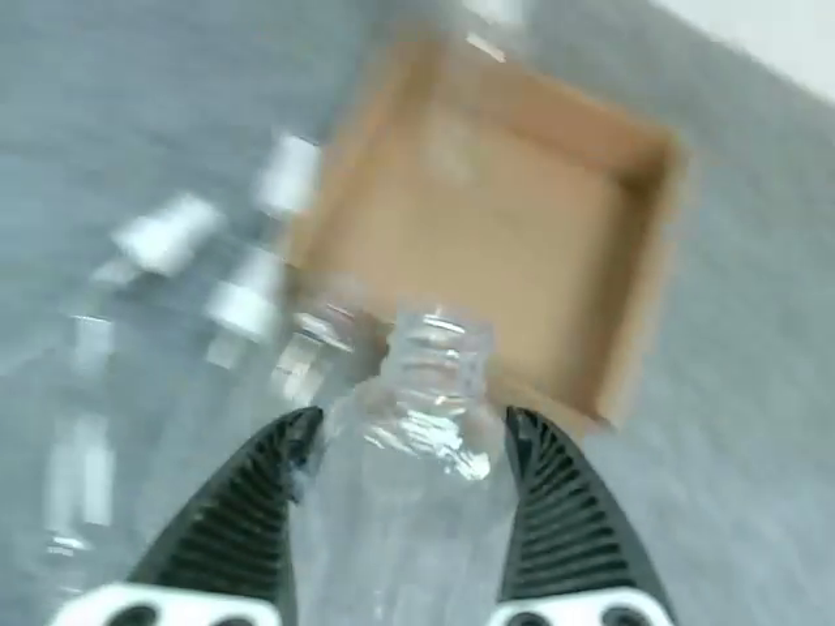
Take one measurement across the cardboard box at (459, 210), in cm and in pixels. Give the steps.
Real size ≈ 16.0 cm
Edges: (327, 152), (658, 299)
Apparent size = √((658 - 327)² + (299 - 152)²) = 362 px
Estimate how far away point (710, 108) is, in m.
0.358
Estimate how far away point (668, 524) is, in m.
0.267
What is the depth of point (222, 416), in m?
0.260
